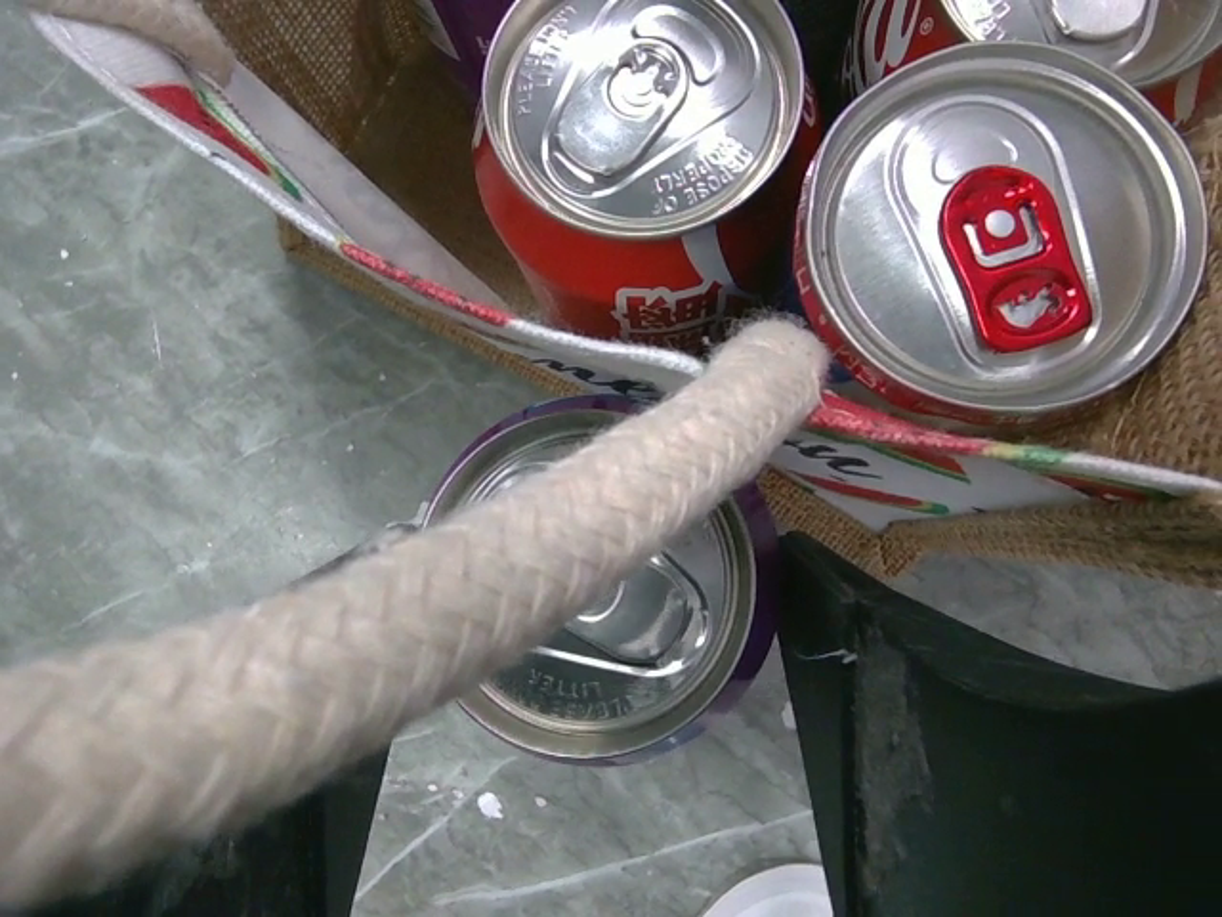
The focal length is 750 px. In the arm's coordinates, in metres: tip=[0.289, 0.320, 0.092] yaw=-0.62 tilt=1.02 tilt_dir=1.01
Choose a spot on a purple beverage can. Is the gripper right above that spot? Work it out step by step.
Purple beverage can: at (632, 660)
Going straight down, the gripper lands at: (609, 537)
Offset right in the picture: about 0.008 m
Offset up in the picture: about -0.019 m
Picture right, in the arm's axes = (cos(yaw), sin(yaw)) = (cos(-0.62), sin(-0.62)) = (0.814, -0.581)
Picture up, in the arm's axes = (-sin(yaw), cos(yaw)) = (0.581, 0.814)
Move = offset right * picture right + offset up * picture up = 0.008 * (0.814, -0.581) + (-0.019) * (0.581, 0.814) = (-0.005, -0.020) m
Target = tip + move = (0.289, 0.320) + (-0.005, -0.020) = (0.284, 0.300) m
Length of the move = sqrt((-0.005)^2 + (-0.020)^2) = 0.021 m
Lined up (within 0.02 m)? 0.021 >= 0.02, so no
